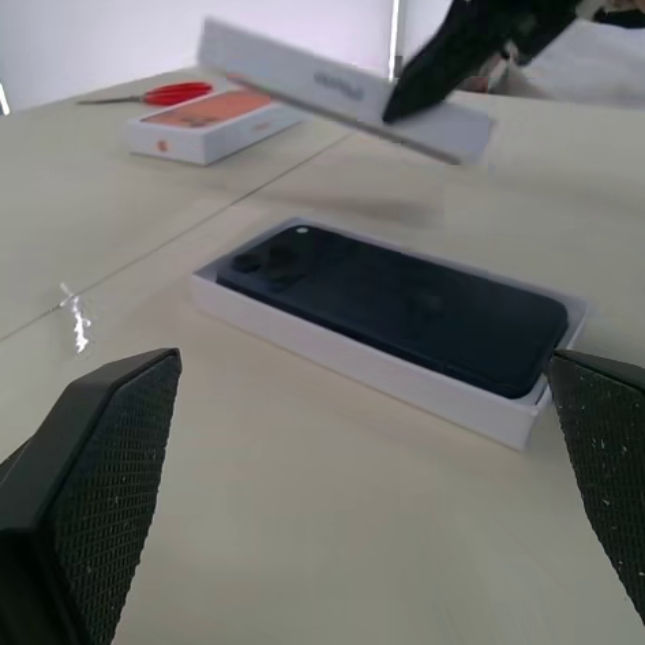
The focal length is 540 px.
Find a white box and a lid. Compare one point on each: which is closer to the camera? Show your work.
White box: pixel (356, 359), depth ~ 22.8 cm
Lid: pixel (347, 93), depth ~ 29.2 cm
Comparison: 22.8 < 29.2
Closer to the camera: white box
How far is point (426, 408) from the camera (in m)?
0.21
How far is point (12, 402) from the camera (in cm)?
22.5
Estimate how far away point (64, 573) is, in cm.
5.9
